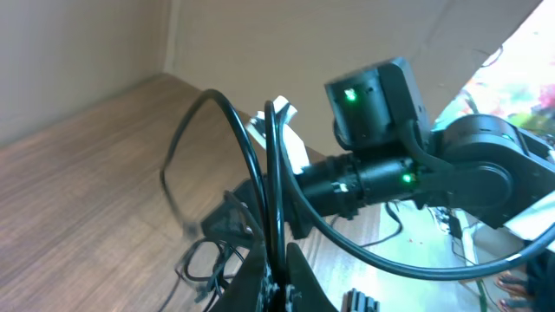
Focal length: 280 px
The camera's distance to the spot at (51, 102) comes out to 61 cm.
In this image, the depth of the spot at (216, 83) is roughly 89 cm.
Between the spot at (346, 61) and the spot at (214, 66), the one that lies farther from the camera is the spot at (214, 66).
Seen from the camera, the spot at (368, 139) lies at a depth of 25 cm.
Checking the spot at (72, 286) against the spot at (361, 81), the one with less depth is the spot at (361, 81).
